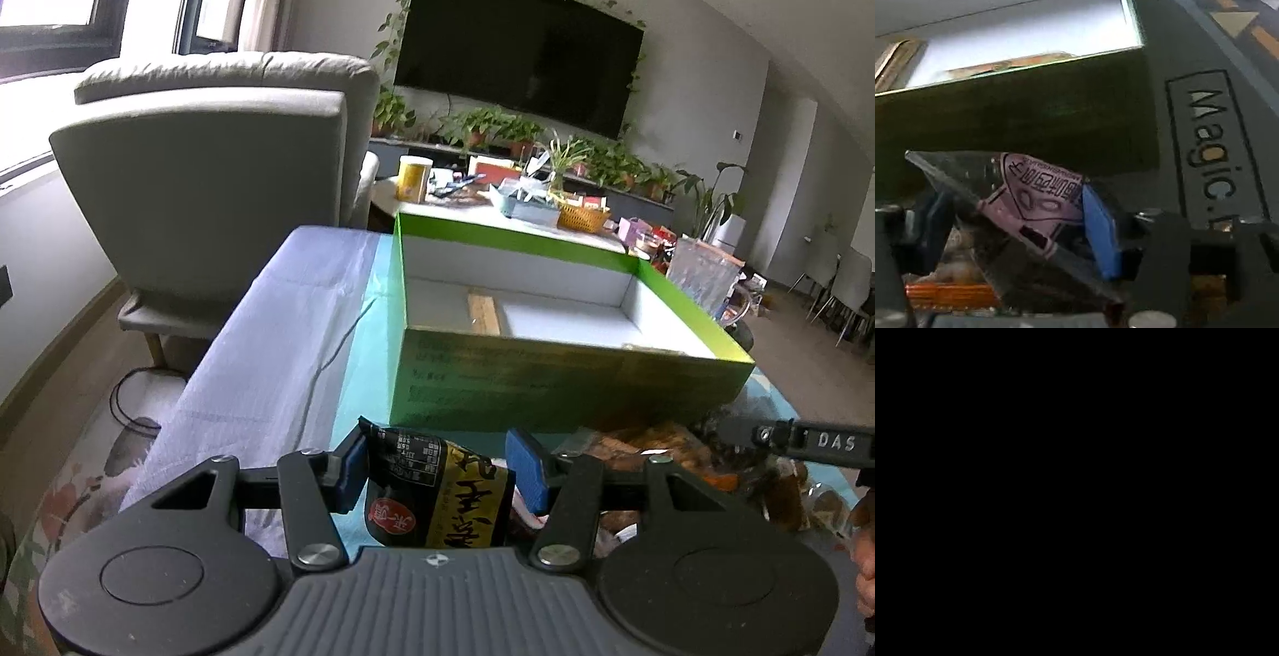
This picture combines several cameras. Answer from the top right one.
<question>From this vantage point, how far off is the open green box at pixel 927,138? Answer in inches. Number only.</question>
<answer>8.2</answer>
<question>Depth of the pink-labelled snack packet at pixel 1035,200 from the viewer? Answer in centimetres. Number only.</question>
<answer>13.0</answer>
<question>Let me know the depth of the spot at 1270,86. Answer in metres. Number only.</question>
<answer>0.247</answer>
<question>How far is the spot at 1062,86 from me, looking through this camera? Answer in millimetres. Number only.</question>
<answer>187</answer>
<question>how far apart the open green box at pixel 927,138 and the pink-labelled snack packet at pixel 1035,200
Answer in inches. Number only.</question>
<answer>3.9</answer>
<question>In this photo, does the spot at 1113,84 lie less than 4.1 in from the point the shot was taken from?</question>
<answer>No.</answer>
